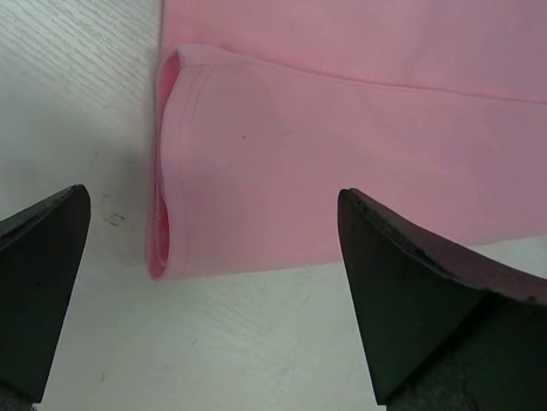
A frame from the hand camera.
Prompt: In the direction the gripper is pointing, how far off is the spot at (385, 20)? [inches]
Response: 5.6 inches

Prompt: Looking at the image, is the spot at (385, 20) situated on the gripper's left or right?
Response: right

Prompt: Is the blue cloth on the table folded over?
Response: The cloth is folded over, but it is pink rather than blue.

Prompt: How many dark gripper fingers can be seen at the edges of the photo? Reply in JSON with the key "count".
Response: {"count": 2}

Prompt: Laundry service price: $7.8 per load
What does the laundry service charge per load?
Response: $7.8 per load

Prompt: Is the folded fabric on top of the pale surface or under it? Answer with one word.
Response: On

